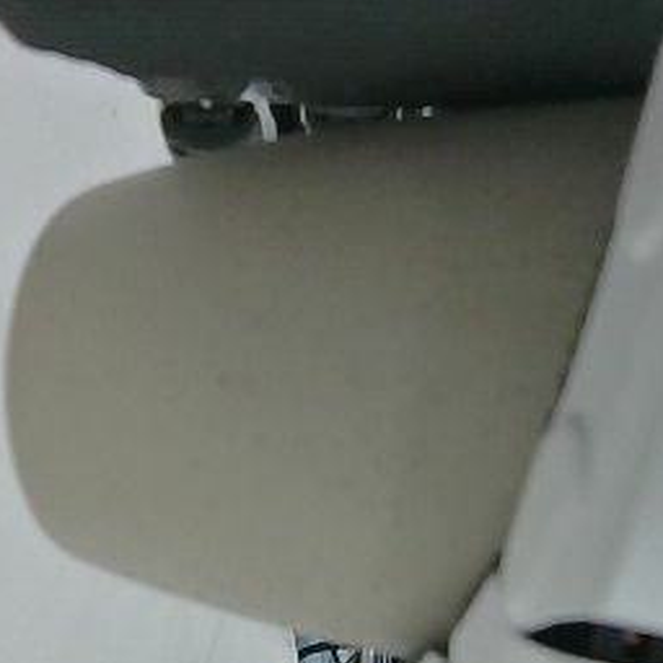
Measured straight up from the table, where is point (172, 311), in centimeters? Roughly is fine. 12 cm
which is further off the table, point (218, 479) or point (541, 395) Point (541, 395)
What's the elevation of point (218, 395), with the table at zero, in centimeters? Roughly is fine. 13 cm
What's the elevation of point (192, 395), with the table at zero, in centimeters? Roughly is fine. 13 cm
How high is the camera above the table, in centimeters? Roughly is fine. 17 cm
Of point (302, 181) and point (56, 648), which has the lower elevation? Point (56, 648)
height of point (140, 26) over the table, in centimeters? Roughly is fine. 13 cm
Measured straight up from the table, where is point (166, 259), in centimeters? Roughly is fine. 12 cm
